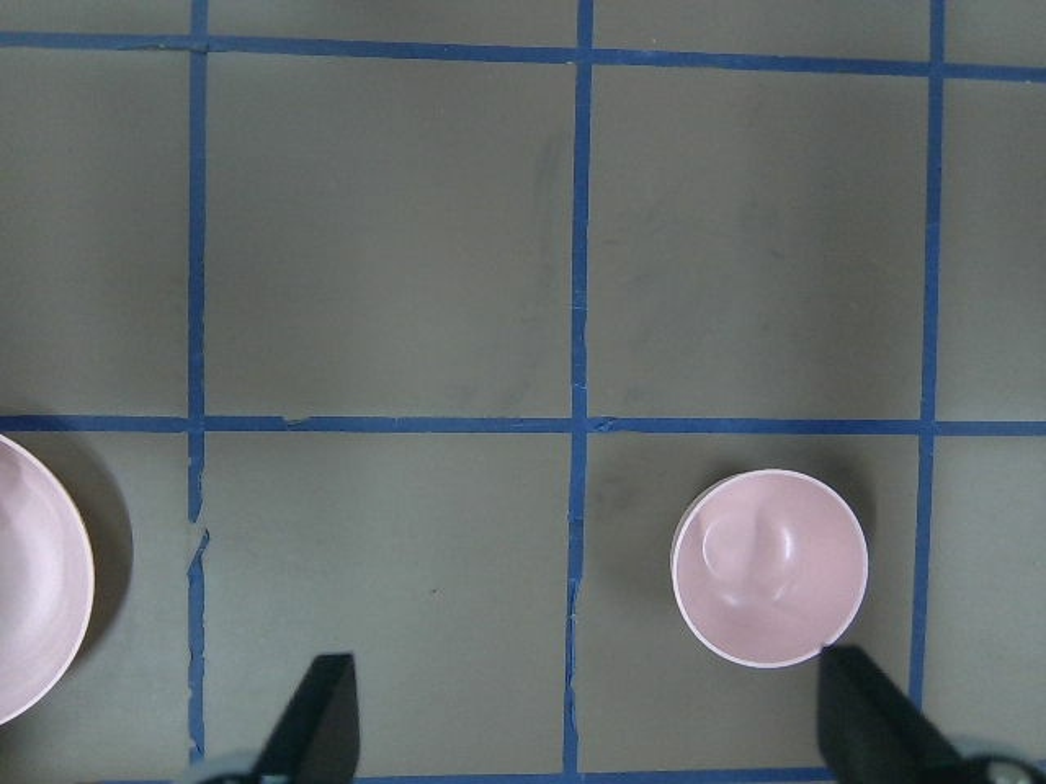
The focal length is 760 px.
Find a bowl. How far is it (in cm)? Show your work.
Pixel: (768, 547)
Endpoints: (768, 469), (768, 667)
Size in the image = 667 − 469 = 198 px
Real size ≈ 12.1 cm
Depth = focal length × real size / size in the image = 760 × 12.1 / 198 = 46.4 cm
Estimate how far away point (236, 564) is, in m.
0.484
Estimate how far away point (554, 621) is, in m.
0.498
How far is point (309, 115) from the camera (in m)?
0.474
